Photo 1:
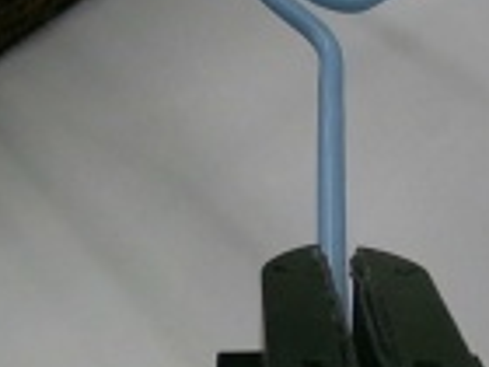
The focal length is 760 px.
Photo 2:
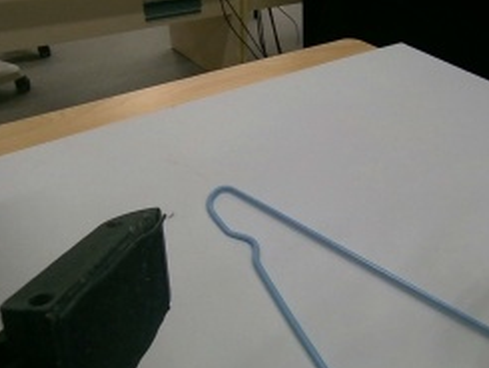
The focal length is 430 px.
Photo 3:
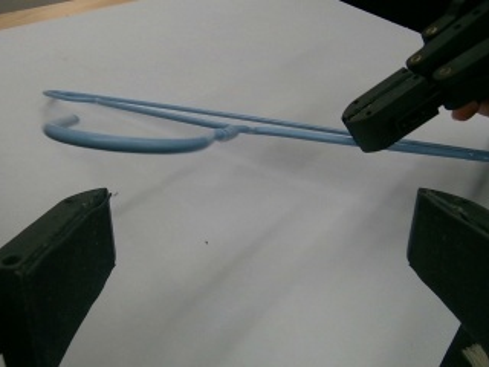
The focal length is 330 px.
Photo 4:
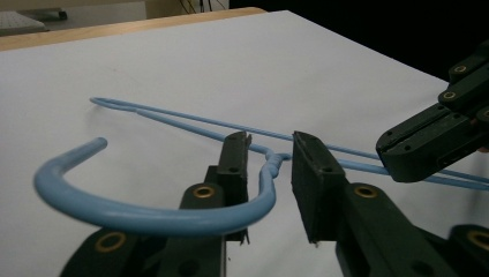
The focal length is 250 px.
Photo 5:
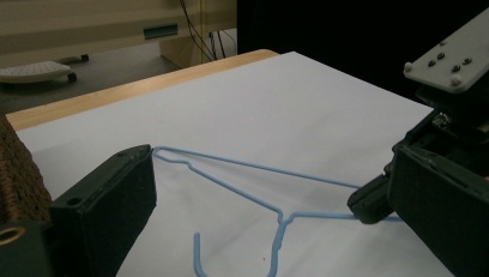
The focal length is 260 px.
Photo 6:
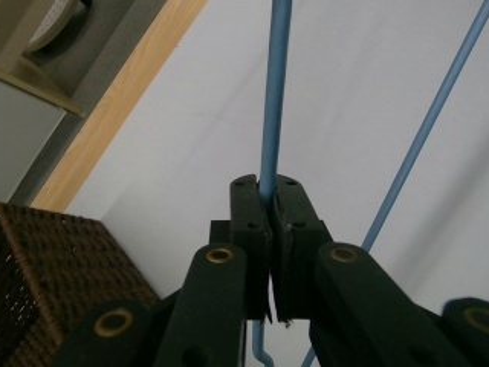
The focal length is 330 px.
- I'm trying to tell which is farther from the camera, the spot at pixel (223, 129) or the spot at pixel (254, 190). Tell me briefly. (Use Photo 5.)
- The spot at pixel (223, 129) is the more distant one.
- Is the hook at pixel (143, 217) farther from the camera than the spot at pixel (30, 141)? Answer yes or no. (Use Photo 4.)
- No.
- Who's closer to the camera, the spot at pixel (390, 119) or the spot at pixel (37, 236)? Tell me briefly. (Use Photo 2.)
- That would be the spot at pixel (37, 236).
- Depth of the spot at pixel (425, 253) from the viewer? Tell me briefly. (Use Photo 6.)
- The depth is 23.9 cm.
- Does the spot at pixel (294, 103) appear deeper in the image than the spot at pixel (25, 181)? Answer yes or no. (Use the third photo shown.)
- Yes.
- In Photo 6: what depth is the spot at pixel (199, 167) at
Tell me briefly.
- It's about 34.1 cm away.
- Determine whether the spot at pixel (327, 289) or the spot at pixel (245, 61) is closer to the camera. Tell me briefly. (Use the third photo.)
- The spot at pixel (327, 289) sits closer.
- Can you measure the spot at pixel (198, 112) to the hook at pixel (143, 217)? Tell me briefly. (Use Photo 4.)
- roughly 22.4 cm
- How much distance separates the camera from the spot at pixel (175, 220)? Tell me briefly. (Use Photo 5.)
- It's 27.6 cm away.
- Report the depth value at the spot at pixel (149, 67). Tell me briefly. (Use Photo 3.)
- It's 34.4 cm away.
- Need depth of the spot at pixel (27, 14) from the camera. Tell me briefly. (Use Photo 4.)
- Its depth is about 158.2 cm.
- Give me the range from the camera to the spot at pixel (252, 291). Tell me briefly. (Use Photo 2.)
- About 29.2 cm from the camera.
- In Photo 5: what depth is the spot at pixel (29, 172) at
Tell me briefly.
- It's 22.7 cm away.
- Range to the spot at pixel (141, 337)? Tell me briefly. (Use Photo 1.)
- It's roughly 20.5 cm from the lens.
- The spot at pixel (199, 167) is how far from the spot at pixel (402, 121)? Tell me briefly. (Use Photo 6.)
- Best guess: 18.9 cm.
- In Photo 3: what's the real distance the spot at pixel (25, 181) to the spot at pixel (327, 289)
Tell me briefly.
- It comes to 21.8 cm.
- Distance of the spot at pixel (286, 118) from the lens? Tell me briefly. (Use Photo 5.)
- Roughly 44.7 cm.
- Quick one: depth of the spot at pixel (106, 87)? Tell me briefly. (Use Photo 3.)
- 31.2 cm, roughly.
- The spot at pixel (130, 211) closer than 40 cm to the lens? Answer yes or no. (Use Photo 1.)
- Yes.
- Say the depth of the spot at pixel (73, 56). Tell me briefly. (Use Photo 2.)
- It's 204.5 cm away.
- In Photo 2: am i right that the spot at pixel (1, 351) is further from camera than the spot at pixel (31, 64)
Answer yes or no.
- No.
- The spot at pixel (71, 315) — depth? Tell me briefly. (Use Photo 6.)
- The spot at pixel (71, 315) sits about 22.6 cm away.
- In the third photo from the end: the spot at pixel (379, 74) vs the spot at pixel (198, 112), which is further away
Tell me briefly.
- The spot at pixel (379, 74), it's more distant.
